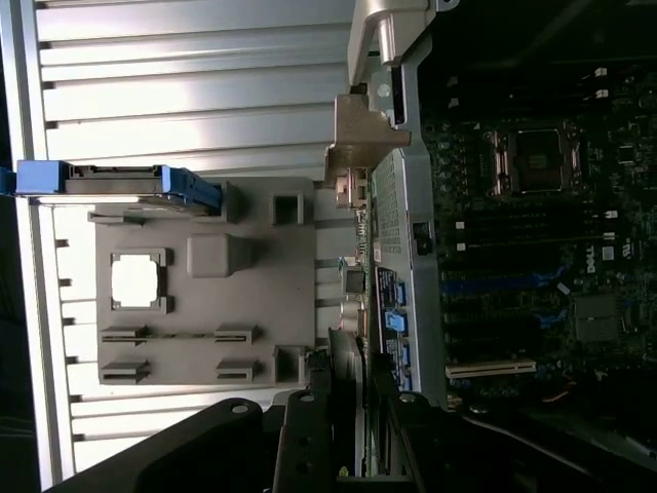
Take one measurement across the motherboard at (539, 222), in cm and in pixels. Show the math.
Real size ≈ 31.9 cm
Endpoints: (539, 70), (539, 399)
Apparent size = 399 − 70 = 329 px
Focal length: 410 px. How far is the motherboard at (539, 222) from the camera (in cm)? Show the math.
Distance = focal length × real size / apparent size = 410 × 31.9 / 329 = 39.8 cm
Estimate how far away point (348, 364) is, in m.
0.144
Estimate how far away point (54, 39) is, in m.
0.406
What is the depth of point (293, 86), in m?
0.407
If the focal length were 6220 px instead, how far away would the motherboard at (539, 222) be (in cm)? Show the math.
Distance = focal length × real size / apparent size = 6220 × 31.9 / 329 = 603.1 cm
